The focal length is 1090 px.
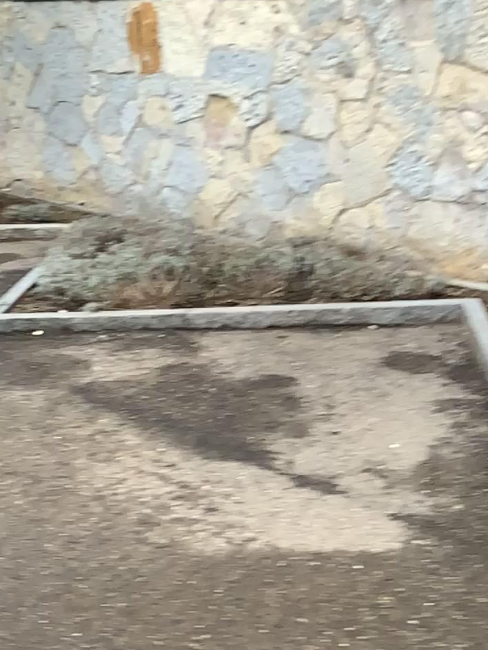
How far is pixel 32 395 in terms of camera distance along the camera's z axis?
4315 mm

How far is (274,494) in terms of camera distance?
132 inches

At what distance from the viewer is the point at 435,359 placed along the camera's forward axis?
448 cm

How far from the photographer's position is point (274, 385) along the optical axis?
4.32 metres

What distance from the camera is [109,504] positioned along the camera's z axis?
3338mm

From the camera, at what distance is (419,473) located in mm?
3430

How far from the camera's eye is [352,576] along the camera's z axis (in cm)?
284
